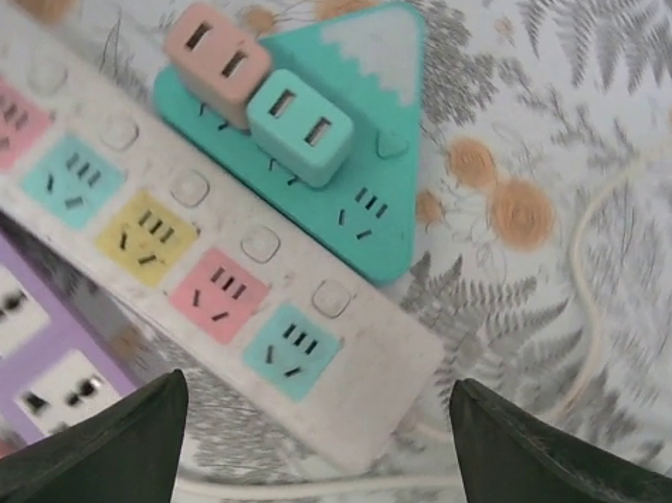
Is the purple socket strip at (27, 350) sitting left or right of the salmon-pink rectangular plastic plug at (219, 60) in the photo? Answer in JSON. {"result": "left"}
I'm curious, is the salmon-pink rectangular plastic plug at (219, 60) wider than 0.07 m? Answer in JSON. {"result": false}
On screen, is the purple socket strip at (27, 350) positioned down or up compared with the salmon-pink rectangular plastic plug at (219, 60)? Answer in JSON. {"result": "down"}
